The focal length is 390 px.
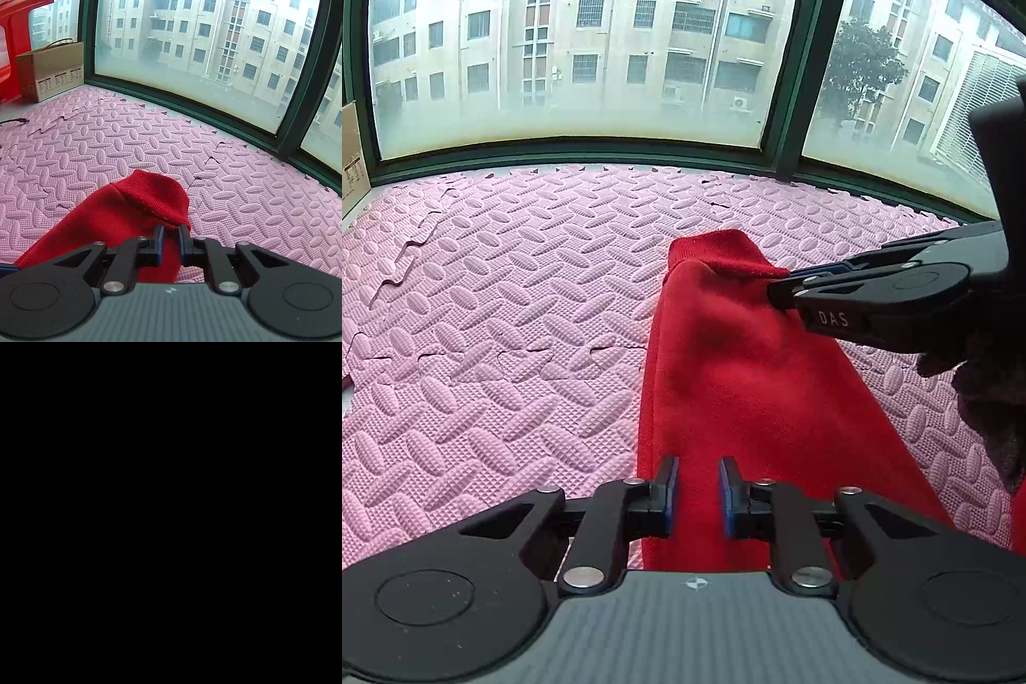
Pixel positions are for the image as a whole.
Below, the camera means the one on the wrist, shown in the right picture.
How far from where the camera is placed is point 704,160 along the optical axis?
45.6cm

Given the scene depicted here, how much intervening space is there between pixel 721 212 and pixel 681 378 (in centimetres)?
22.5

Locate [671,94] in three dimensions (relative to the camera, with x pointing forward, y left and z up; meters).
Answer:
(0.425, 0.019, 0.316)

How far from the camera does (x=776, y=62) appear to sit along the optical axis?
395 mm

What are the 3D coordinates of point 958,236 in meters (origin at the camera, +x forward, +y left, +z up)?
(0.160, -0.139, 0.058)

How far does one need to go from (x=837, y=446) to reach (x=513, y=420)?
0.521 ft

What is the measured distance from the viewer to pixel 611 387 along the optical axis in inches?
8.02

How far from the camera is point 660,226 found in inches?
12.64

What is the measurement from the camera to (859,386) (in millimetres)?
198

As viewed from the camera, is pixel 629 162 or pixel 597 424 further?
pixel 629 162

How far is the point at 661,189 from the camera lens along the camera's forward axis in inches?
14.83

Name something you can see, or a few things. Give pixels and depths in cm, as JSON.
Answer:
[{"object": "pink foam mat", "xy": [485, 325], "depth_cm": 22.3}]

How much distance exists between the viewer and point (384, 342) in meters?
0.204

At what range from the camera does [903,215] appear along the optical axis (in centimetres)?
46.3

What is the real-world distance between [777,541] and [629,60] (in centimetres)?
50.7

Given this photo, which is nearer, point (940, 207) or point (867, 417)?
point (867, 417)

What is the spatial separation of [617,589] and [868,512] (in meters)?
0.058
